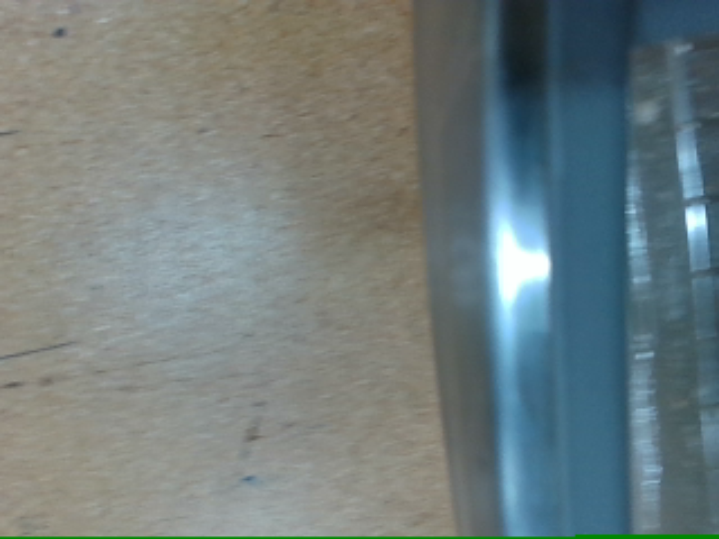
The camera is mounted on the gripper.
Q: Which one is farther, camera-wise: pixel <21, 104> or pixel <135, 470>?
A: pixel <135, 470>
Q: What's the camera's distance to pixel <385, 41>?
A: roughly 10.8 inches
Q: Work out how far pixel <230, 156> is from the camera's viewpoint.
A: roughly 10.7 inches
